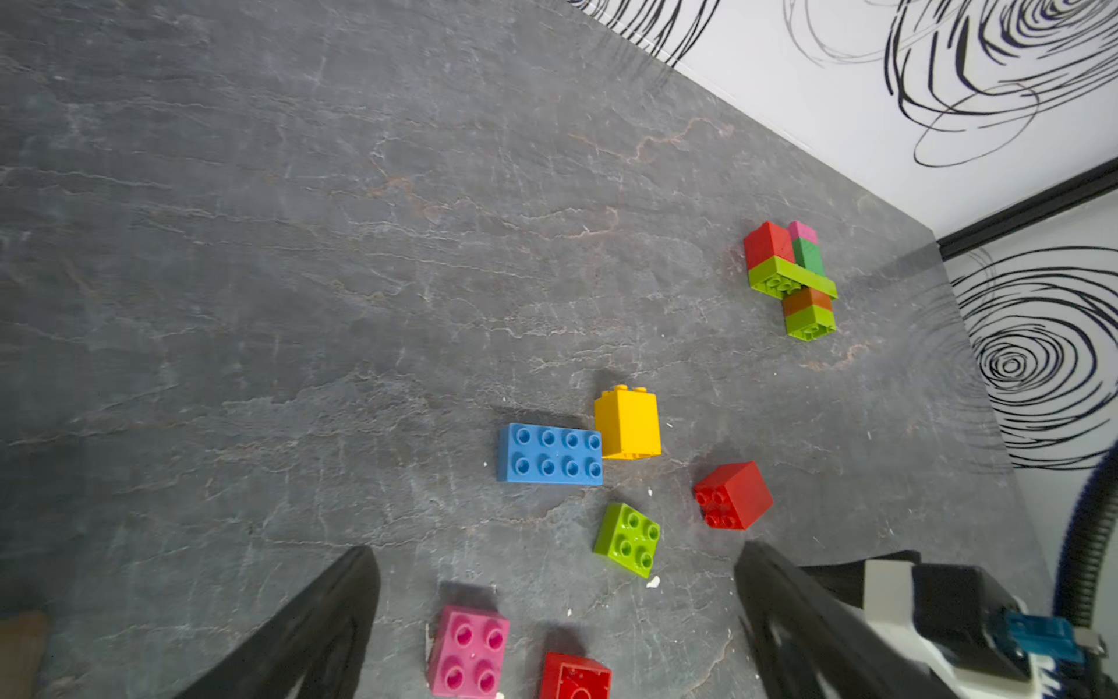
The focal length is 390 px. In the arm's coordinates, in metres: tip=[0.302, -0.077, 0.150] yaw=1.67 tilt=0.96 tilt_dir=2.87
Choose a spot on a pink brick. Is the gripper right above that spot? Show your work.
Pink brick: at (467, 653)
Where the gripper would land: (437, 548)
Offset right in the picture ≈ 0.015 m
Offset up in the picture ≈ -0.043 m
Picture right, in the arm's axes = (cos(yaw), sin(yaw)) = (cos(1.67), sin(1.67)) = (-0.099, 0.995)
Picture up, in the arm's axes = (-sin(yaw), cos(yaw)) = (-0.995, -0.099)
Move = offset right · picture right + offset up · picture up = 0.015 · (-0.099, 0.995) + (-0.043) · (-0.995, -0.099) = (0.041, 0.019) m
New position = tip + move = (0.302, -0.077) + (0.041, 0.019) = (0.343, -0.058) m
Distance to move = √(0.041² + 0.019²) = 0.045 m
Lined up (within 0.02 m)? 0.045 ≥ 0.02, so no
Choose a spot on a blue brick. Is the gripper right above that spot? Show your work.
Blue brick: at (545, 455)
Where the gripper would land: (437, 548)
Offset right in the picture ≈ 0.053 m
Offset up in the picture ≈ 0.047 m
Picture right, in the arm's axes = (cos(yaw), sin(yaw)) = (cos(1.67), sin(1.67)) = (-0.099, 0.995)
Picture up, in the arm's axes = (-sin(yaw), cos(yaw)) = (-0.995, -0.099)
Move = offset right · picture right + offset up · picture up = 0.053 · (-0.099, 0.995) + 0.047 · (-0.995, -0.099) = (-0.052, 0.048) m
New position = tip + move = (0.302, -0.077) + (-0.052, 0.048) = (0.250, -0.029) m
Distance to move = √((-0.052)² + 0.048²) = 0.071 m
Lined up (within 0.02 m)? 0.071 ≥ 0.02, so no
